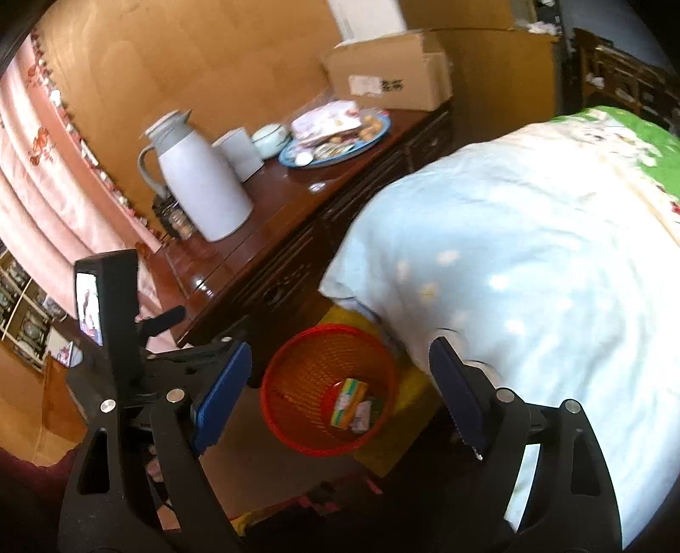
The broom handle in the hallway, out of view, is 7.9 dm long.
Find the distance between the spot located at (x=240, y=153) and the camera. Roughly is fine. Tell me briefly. 66 cm from the camera.
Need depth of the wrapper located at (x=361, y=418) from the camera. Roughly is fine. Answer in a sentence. That's 42 cm.
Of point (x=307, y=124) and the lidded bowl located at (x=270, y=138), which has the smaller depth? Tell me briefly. Point (x=307, y=124).
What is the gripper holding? The gripper isn't holding anything.
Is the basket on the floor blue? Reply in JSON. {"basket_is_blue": false, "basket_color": "red"}
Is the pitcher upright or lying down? Upright
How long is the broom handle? 7.9 dm
